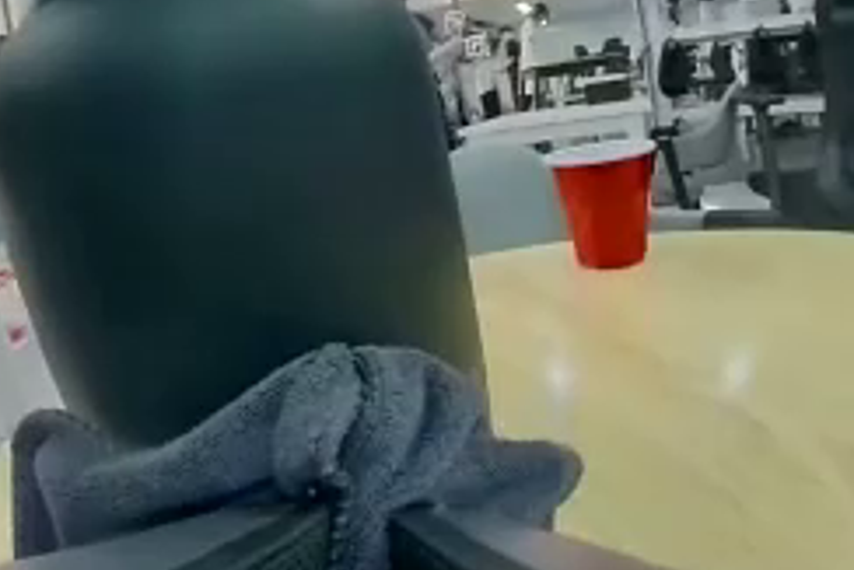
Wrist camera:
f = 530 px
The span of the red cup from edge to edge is 0.056 m.
